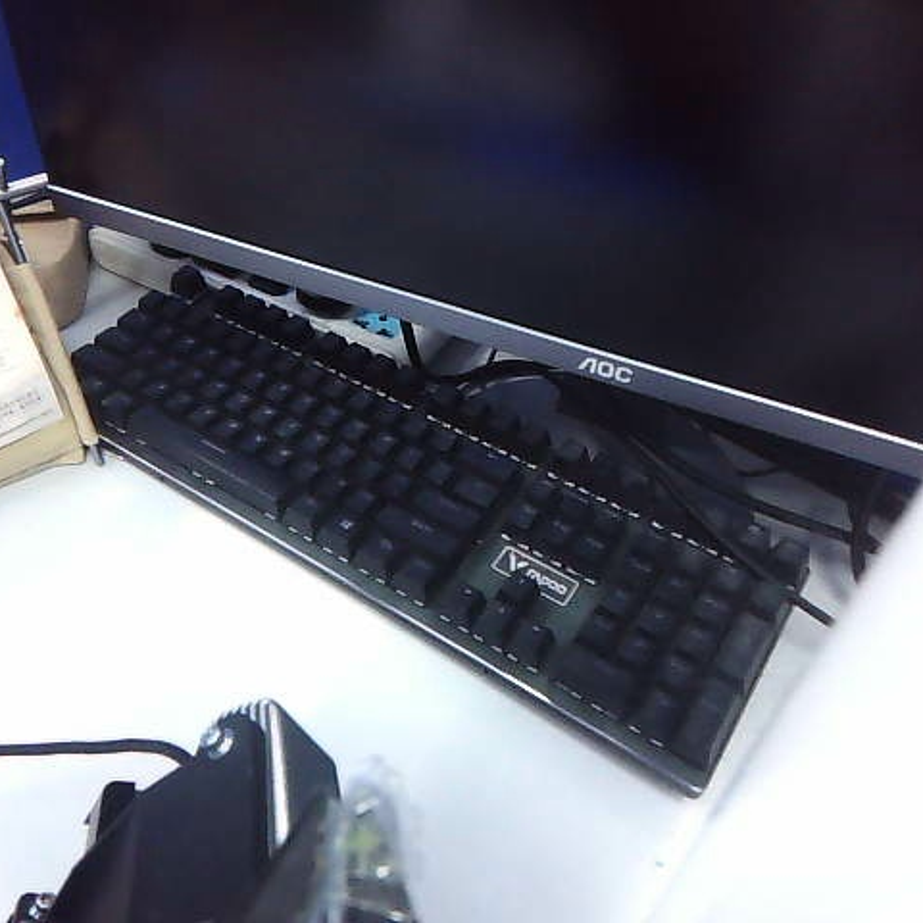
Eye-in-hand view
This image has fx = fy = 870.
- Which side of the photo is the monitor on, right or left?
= right
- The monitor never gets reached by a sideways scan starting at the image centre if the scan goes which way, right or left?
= left
